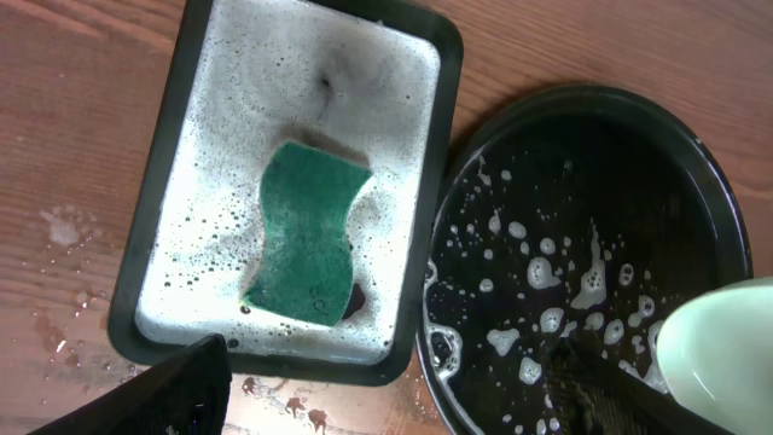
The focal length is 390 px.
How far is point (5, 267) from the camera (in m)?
0.242
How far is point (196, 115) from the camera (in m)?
0.265
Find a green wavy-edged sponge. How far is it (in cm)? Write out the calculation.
Location: (308, 230)
Endpoints: (293, 318), (321, 151)
Apparent size = sqrt((321 - 293)**2 + (318 - 151)**2) = 169 px
True size ~ 11.2 cm
Distance = focal length * true size / apparent size = 390 * 11.2 / 169 = 25.8 cm
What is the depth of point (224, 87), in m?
0.271
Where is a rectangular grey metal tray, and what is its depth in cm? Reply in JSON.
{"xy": [169, 206], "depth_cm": 25.7}
